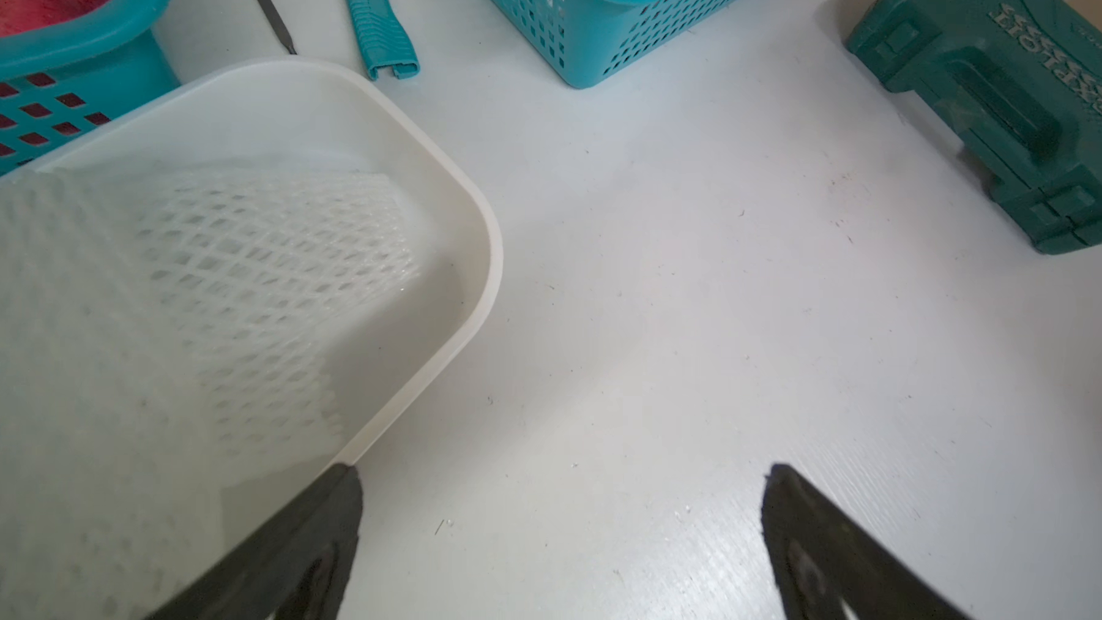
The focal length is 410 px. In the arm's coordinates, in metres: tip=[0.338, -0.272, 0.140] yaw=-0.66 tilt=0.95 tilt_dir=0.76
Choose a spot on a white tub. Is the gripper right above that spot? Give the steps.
White tub: pixel (485, 243)
Where the gripper would land: (513, 478)
Error right in the image ≈ -0.022 m
Error up in the image ≈ 0.085 m
Image right, in the arm's axes = (cos(yaw), sin(yaw)) = (cos(-0.66), sin(-0.66)) = (0.790, -0.613)
Image up, in the arm's axes = (-sin(yaw), cos(yaw)) = (0.613, 0.790)
Move = error right × image right + error up × image up = -0.022 × (0.790, -0.613) + 0.085 × (0.613, 0.790) = (0.035, 0.081) m
New position = tip + move = (0.338, -0.272) + (0.035, 0.081) = (0.373, -0.191) m
Distance to move = √(0.035² + 0.081²) = 0.088 m
Lined up (within 0.02 m)? 0.088 ≥ 0.02, so no
